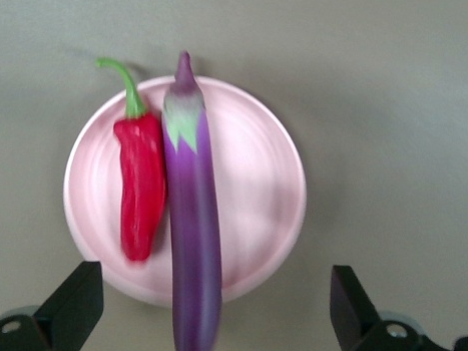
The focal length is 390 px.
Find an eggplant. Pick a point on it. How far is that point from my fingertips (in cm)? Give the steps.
Where the fingertips would meet: pixel (217, 287), depth ≈ 16.4 cm
Eggplant: pixel (194, 228), depth ≈ 30.2 cm
Forward = object depth - fingertip depth = 30.2 - 16.4 = 13.8 cm
Right of the fingertips ≈ -2.6 cm
Down from the fingertips ≈ 0.6 cm
Total distance = √(forward² + right² + down²) = √(13.8² + (-2.6)² + 0.6²) = 14.1 cm
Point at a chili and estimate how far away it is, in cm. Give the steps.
Position in the image: (144, 187)
Opposite edges: (125, 67), (150, 253)
Size in pixels = √((150 - 125)² + (253 - 67)²) = 188 px
Real size ≈ 15.8 cm
Distance from the camera = focal length · real size / size in pixels = 390 · 15.8 / 188 = 32.8 cm
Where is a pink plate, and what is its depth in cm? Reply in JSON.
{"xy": [259, 178], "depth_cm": 34.7}
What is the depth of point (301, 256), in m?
0.374
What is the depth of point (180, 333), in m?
0.310
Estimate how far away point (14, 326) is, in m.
0.104
